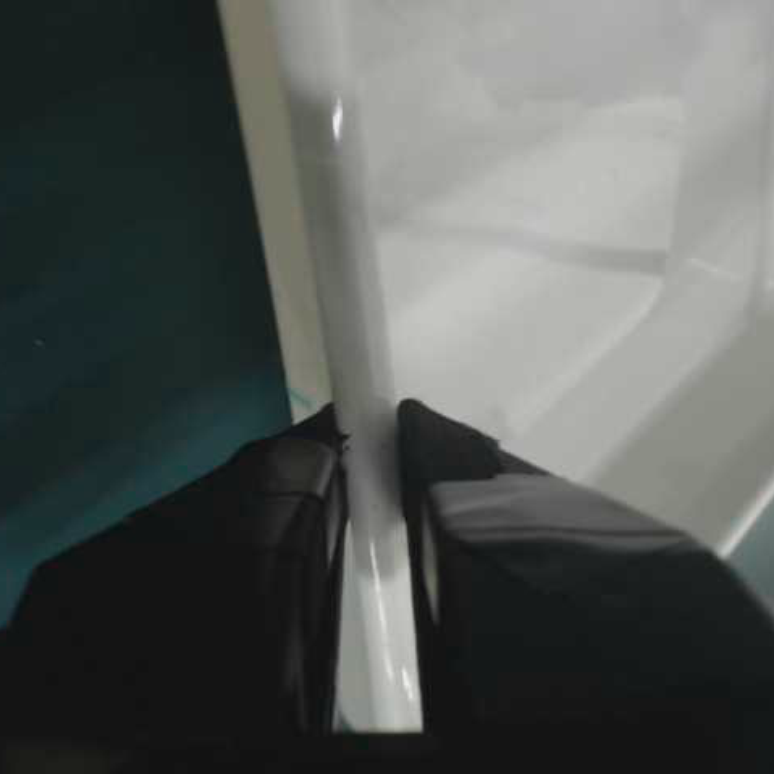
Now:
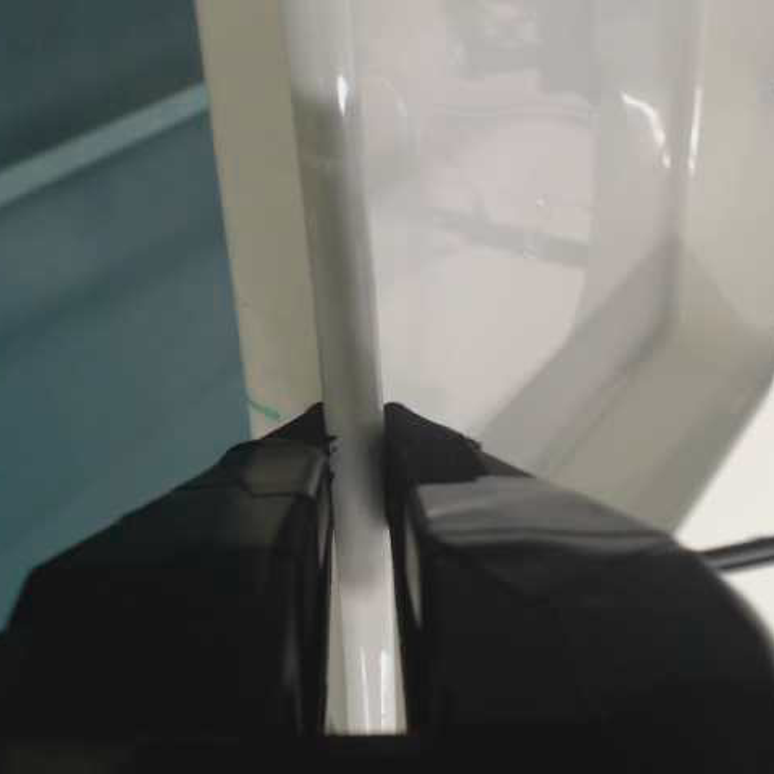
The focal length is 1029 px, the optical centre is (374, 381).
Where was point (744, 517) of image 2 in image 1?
out of view
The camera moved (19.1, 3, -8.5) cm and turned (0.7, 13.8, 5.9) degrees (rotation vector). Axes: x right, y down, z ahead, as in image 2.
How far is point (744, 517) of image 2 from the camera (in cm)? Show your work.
Match in image 1: out of view, so can't triangulate
Depth ≈ 161.9 cm
